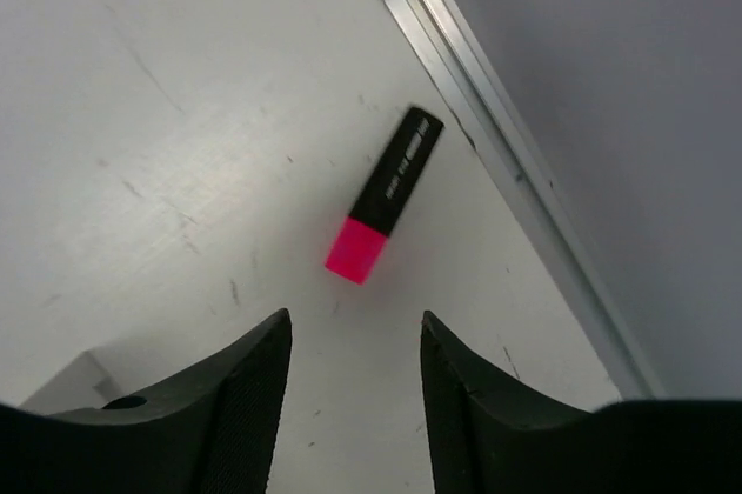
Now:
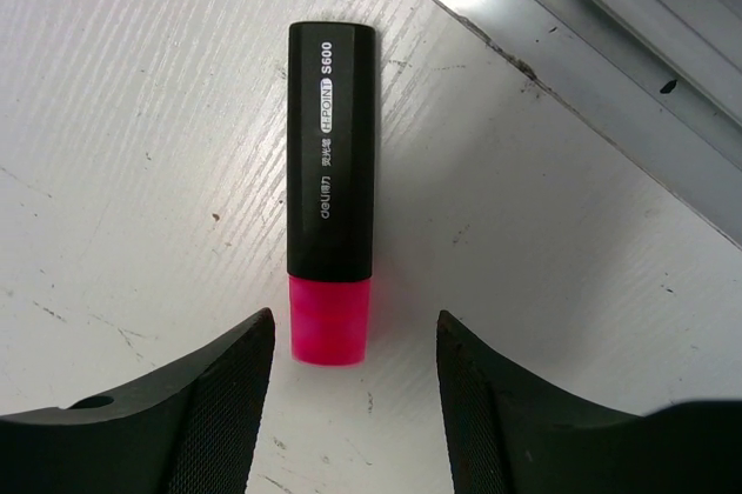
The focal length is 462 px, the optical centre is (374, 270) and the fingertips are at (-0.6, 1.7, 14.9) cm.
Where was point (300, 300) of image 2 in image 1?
[346, 231]
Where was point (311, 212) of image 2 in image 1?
[380, 191]
